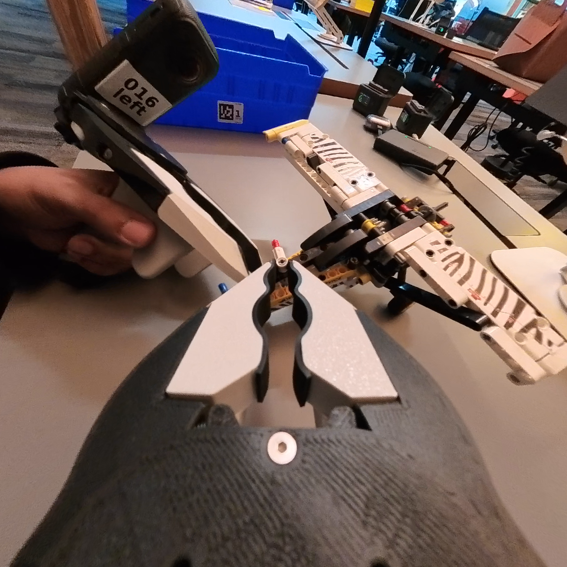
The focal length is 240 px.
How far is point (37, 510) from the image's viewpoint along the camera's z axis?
12.0 cm

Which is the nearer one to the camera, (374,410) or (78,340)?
(374,410)

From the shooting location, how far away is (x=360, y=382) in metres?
0.067

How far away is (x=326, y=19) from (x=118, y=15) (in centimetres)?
381.1

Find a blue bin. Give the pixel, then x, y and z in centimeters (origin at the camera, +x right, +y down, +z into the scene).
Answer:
[260, 76], at (-3.3, -29.9, 34.4)

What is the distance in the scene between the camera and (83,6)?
44.65 inches

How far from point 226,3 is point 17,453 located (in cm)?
152.9

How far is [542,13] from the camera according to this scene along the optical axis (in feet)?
4.372

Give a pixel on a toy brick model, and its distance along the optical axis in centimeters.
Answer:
(429, 260), 15.5 centimeters

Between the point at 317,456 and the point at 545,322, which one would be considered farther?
the point at 545,322

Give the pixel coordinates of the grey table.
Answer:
(92, 337)

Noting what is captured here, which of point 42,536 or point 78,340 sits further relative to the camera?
point 78,340

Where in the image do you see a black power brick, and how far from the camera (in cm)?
(411, 151), 43.7 cm

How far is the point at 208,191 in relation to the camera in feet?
0.976

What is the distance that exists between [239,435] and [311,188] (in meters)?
0.347

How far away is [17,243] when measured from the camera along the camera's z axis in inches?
6.89

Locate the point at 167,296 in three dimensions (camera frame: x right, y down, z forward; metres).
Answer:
(-0.099, 0.011, 0.204)

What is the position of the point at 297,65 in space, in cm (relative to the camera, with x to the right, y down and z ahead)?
(2.1, -31.4, 34.2)

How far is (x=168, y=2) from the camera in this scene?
13.7cm

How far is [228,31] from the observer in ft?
1.443

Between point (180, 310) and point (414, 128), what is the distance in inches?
25.13
